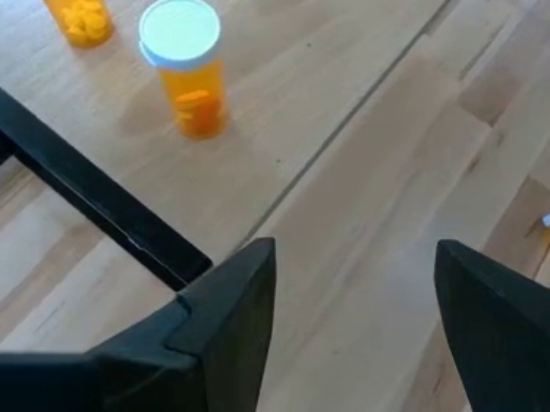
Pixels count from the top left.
**Question:** In the gripper's frame, what's the up/down move from the current aim to the white cap at (x=179, y=22)? Report lengths in centimeters. Count down as positive.
**Answer:** -5.1

**Question:** The white cap at (x=179, y=22) is on the left or the right of the end effector?
**Answer:** left

**Question:** After going 5 centimeters forward, am I still short of the white cap at (x=179, y=22)?
**Answer:** Yep

